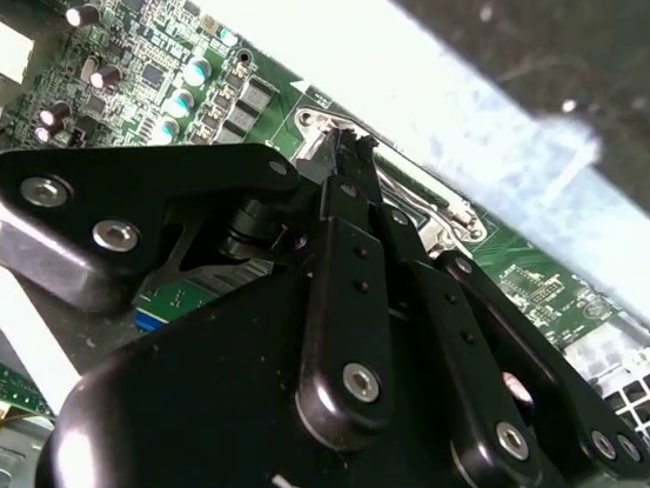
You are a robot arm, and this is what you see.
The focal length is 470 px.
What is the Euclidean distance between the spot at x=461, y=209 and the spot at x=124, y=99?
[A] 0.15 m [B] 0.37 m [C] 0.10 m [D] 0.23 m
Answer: [A]
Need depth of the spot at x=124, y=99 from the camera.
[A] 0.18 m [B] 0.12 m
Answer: [A]
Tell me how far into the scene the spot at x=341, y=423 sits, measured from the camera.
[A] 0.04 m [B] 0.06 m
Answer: [B]
